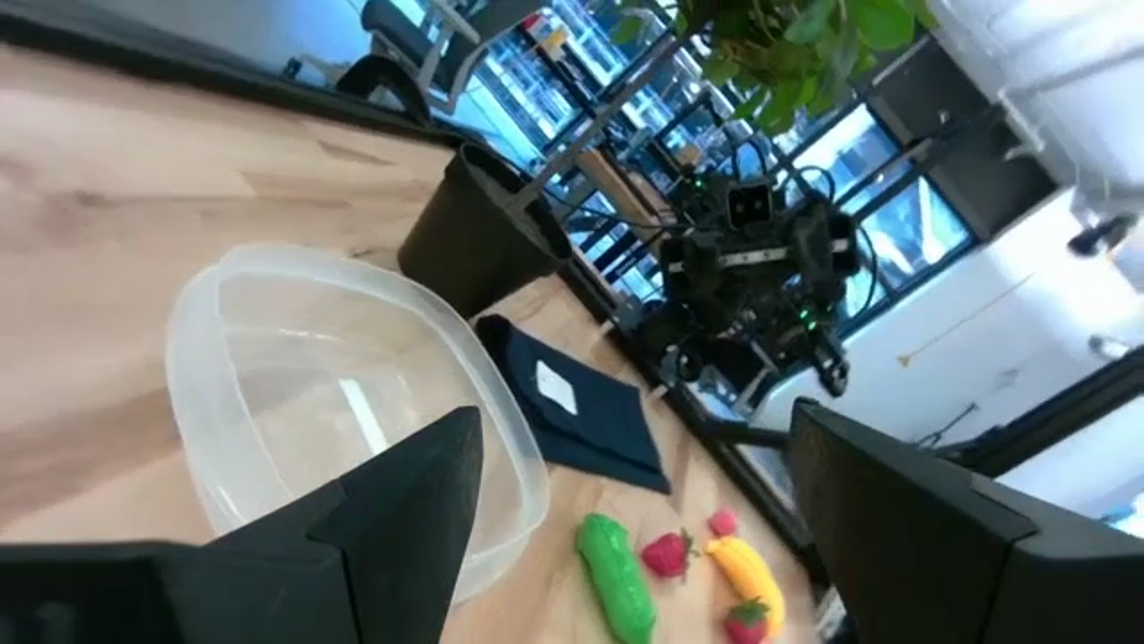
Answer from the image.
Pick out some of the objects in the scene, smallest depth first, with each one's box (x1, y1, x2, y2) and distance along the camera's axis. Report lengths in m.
1. clear plastic container: [166, 245, 549, 603]; 0.289 m
2. green toy vegetable: [577, 513, 656, 644]; 0.368 m
3. green leafy plant: [613, 0, 935, 136]; 0.371 m
4. black plant pot: [399, 143, 572, 318]; 0.420 m
5. red toy strawberry: [640, 530, 699, 578]; 0.444 m
6. dark blue folded cloth: [475, 315, 670, 494]; 0.508 m
7. yellow toy banana: [706, 537, 785, 637]; 0.541 m
8. pink toy: [708, 508, 736, 537]; 0.614 m
9. office chair: [361, 0, 549, 114]; 2.894 m

